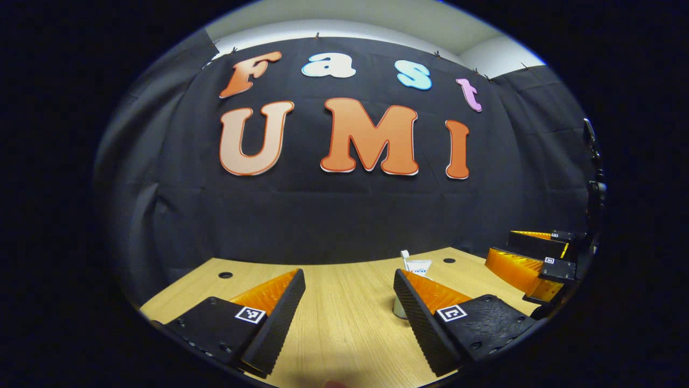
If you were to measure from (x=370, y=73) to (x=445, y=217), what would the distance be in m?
0.703

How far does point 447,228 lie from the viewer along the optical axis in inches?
22.71

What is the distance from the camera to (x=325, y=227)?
20.33 inches

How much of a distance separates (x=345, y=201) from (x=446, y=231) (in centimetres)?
42.3

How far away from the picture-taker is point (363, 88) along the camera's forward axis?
49.8 centimetres

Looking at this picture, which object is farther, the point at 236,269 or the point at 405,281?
the point at 236,269

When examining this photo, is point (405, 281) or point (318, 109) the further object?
point (318, 109)

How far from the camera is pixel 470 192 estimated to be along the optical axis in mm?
592

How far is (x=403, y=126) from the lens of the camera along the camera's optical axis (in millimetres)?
530

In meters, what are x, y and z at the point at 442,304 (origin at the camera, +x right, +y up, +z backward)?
(0.063, -0.077, -0.076)

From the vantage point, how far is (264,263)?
48.8 centimetres

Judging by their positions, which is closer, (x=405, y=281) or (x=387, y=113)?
(x=405, y=281)

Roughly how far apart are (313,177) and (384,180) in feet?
0.733

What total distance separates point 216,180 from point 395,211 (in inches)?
23.91

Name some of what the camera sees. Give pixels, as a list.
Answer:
- toothpaste [418, 267]
- cup [398, 310]

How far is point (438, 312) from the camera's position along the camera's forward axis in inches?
2.63

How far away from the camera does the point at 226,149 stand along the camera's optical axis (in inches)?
17.70

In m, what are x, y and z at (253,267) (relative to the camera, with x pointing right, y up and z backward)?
(-0.310, -0.268, -0.482)
